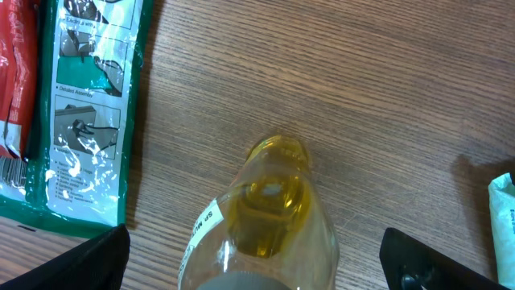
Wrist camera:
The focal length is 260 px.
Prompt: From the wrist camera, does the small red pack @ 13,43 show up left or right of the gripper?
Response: Left, I think.

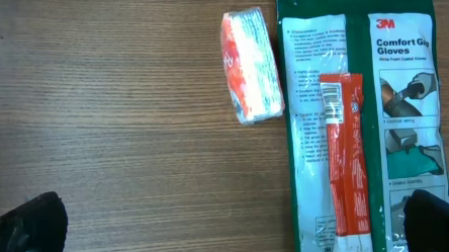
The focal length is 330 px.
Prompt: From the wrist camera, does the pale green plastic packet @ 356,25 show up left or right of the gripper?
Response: Right, I think.

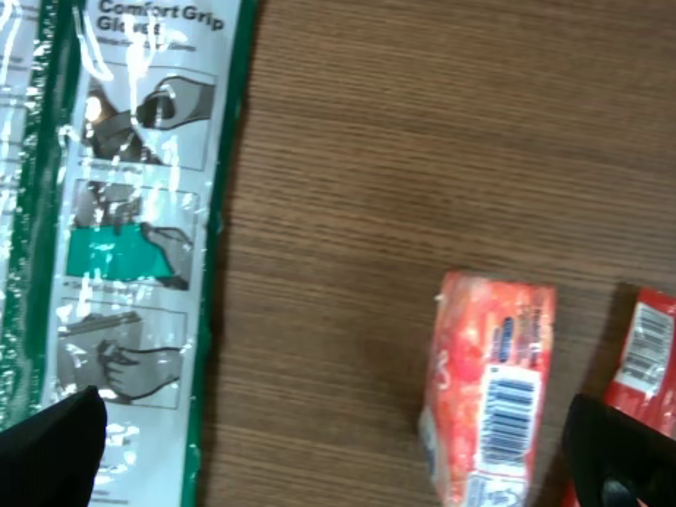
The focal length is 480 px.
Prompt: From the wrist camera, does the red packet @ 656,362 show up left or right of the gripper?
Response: Right, I think.

